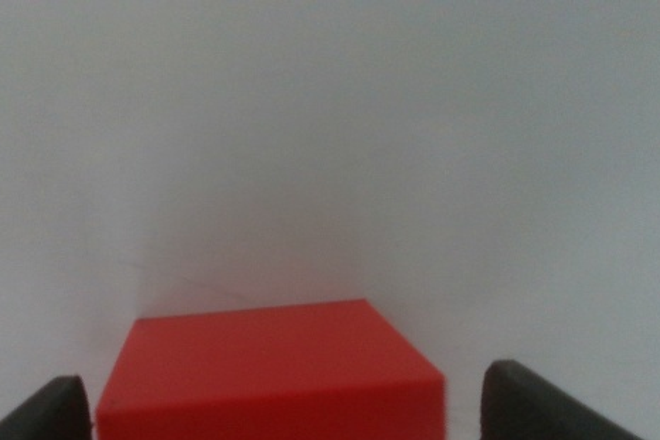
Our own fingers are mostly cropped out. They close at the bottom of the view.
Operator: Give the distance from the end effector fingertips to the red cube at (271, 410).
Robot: about 2.3 cm
